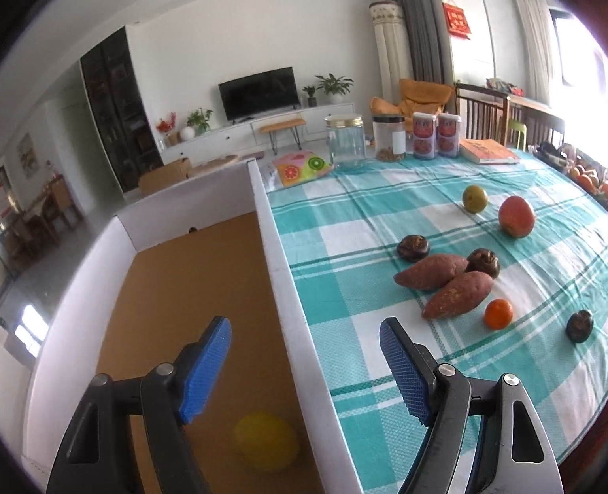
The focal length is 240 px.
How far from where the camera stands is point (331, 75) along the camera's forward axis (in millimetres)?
2324

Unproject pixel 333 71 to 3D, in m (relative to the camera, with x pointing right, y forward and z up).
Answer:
(0.340, 2.324, 2.074)

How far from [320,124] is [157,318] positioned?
9.043 feet

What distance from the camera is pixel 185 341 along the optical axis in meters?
0.245

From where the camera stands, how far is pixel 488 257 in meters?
0.237

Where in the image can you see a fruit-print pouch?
[301,168]

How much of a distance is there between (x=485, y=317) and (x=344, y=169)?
453mm

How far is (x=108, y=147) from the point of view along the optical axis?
222.6 cm

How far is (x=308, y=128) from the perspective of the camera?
2566 millimetres

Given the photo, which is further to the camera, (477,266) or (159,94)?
(159,94)

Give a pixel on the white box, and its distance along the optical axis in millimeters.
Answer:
(283, 271), 176 millimeters

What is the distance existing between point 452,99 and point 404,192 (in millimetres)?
2399

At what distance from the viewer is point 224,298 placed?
292 millimetres

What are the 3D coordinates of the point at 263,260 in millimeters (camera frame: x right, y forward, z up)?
(-56, 337, -18)

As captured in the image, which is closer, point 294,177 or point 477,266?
point 477,266

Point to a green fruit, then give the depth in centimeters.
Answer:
(474, 198), 33.4 centimeters

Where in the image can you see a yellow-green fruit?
(265,443)

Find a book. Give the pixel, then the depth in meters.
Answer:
(488, 151), 0.526 meters

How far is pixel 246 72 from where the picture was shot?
7.317ft

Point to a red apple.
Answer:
(516,216)

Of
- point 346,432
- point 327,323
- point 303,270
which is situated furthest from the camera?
point 303,270

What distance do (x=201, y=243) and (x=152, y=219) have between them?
0.392 ft

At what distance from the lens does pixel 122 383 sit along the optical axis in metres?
0.059
